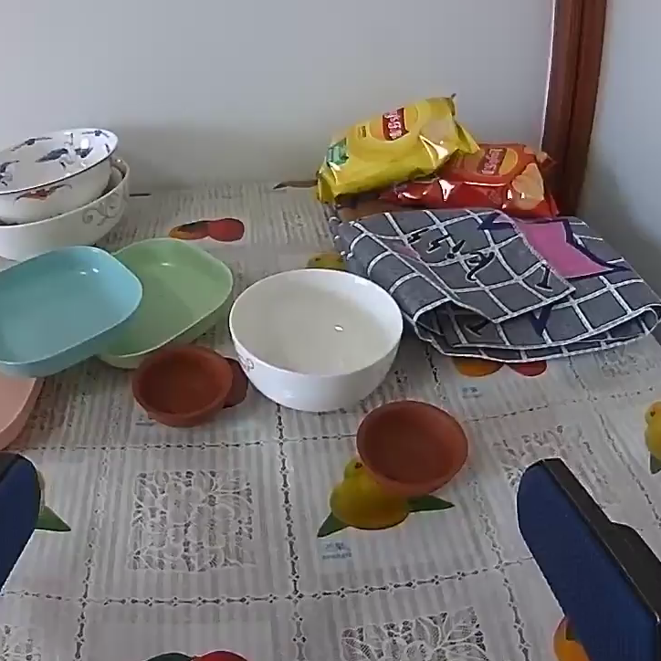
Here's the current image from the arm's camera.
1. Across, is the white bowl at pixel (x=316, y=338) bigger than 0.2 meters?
No.
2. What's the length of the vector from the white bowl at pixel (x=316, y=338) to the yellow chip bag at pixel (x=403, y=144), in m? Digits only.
0.271
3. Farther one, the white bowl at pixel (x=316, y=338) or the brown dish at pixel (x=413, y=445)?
white bowl
